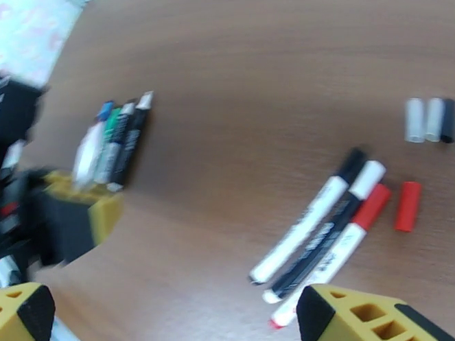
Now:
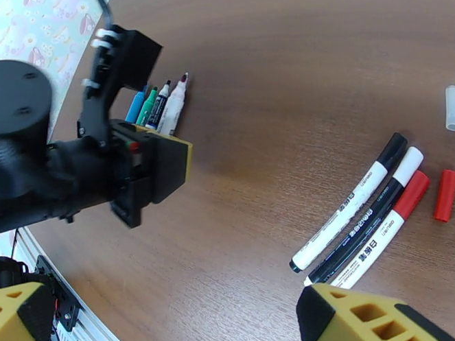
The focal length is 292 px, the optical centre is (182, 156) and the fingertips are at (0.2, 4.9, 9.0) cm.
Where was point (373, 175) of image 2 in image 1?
[331, 190]
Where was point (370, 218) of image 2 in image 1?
[330, 231]
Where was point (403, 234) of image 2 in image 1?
[363, 246]
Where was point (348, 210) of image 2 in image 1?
[307, 224]
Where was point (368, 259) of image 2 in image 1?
[327, 271]
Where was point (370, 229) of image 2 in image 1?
[329, 242]
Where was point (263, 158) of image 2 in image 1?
[224, 175]
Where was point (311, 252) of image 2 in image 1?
[270, 266]
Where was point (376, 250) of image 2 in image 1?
[335, 262]
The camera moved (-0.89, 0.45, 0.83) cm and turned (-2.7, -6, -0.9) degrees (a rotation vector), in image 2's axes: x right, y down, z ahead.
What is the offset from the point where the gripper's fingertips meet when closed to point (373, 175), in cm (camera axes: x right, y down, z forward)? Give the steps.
Same point in image 1: (331, 190)
Lens distortion: small
With the camera's turn undone = (331, 190) rotated by (2.7, 6, 0.9) degrees = (371, 180)
Disparity in y = 180 - 175 = 5 px, too small to triangulate
Estimated depth ≈ 18.8 cm
Right of the camera ≈ 14.9 cm
Down from the camera ≈ 1.5 cm
Offset = (right, down, depth) - fingertips = (14.9, 1.5, 18.8) - (0.2, 4.9, 9.0) = (14.7, -3.4, 9.8) cm
If I closed now, would that point be between the fingertips? no
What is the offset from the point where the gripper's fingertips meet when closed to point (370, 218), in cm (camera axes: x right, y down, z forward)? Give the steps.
Same point in image 1: (330, 231)
Lens distortion: small
With the camera's turn undone = (330, 231) rotated by (2.7, 6, 0.9) degrees = (368, 223)
Disparity in y = 223 - 218 = 5 px, too small to triangulate
Estimated depth ≈ 18.2 cm
Right of the camera ≈ 14.4 cm
Down from the camera ≈ 4.7 cm
Offset = (right, down, depth) - fingertips = (14.4, 4.7, 18.2) - (0.2, 4.9, 9.0) = (14.2, -0.2, 9.2) cm
If I closed now, would that point be between the fingertips? no
